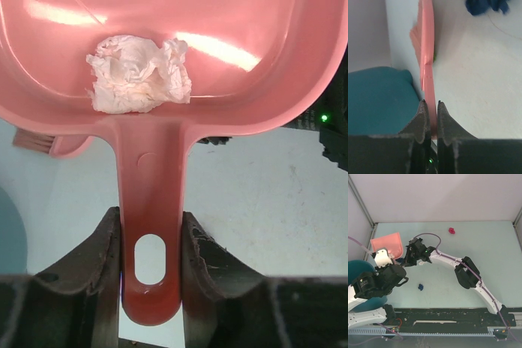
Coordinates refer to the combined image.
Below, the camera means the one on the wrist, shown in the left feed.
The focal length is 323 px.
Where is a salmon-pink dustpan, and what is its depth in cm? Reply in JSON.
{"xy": [140, 31], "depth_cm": 13.4}
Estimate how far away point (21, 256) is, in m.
0.361
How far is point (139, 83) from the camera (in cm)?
12.7
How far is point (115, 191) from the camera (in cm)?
42.0
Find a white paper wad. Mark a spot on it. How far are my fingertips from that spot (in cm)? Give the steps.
Where the fingertips would meet: at (156, 219), depth ~ 14.9 cm
White paper wad: at (140, 64), depth ~ 12.6 cm
Ahead = object depth - fingertip depth = 12.6 - 14.9 = -2.3 cm
Right of the fingertips ~ -0.6 cm
Down from the fingertips ~ -6.4 cm
Distance = sqrt(ahead**2 + right**2 + down**2) = sqrt((-2.3)**2 + (-0.6)**2 + (-6.4)**2) = 6.8 cm
